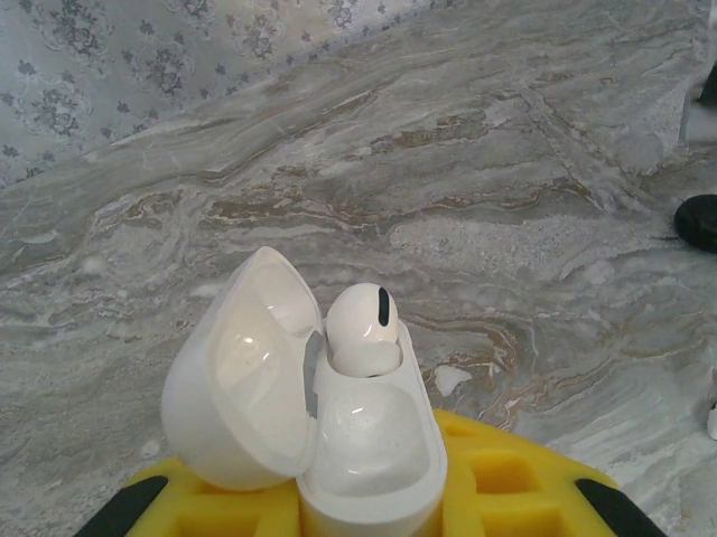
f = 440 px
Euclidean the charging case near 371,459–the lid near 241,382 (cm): 2.1
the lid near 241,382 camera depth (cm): 5.9
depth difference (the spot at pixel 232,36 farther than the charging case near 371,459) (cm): 42.5
